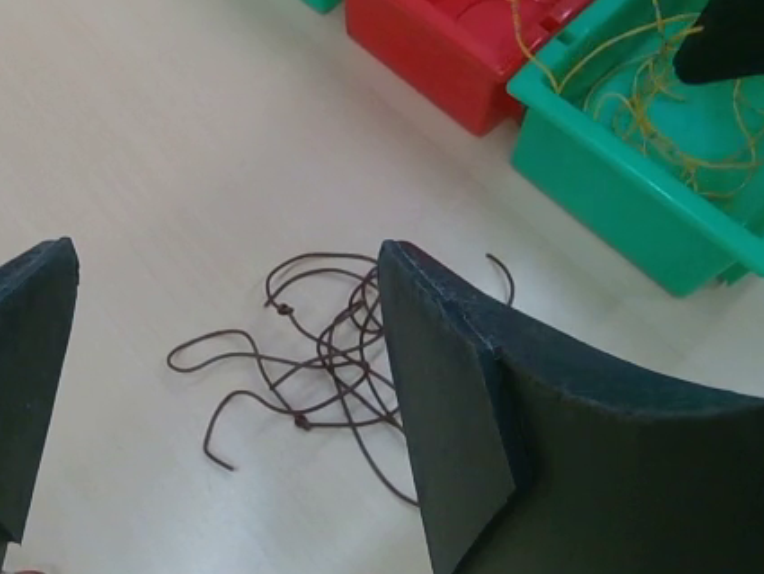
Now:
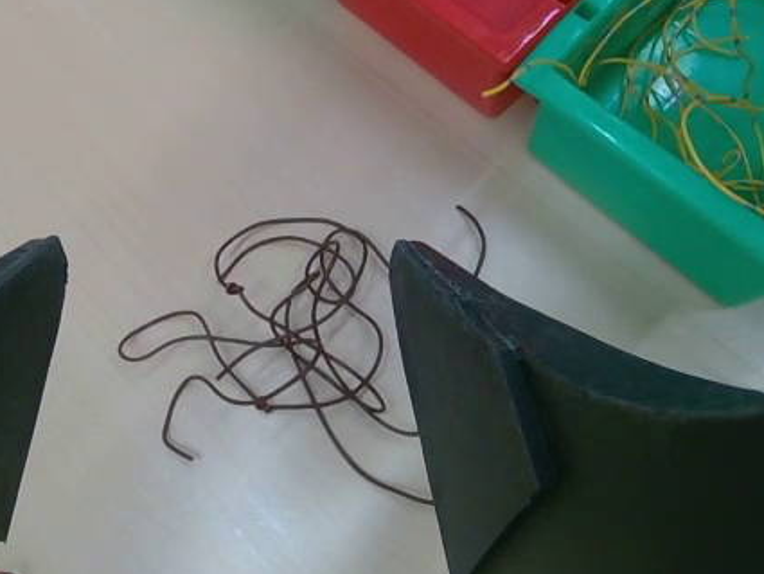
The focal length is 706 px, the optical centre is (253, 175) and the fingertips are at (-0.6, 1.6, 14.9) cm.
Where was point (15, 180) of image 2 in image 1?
[68, 197]
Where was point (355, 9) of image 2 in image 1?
[363, 42]
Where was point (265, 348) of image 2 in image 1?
[306, 369]
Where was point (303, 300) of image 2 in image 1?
[344, 327]
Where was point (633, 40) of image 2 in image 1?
[596, 81]
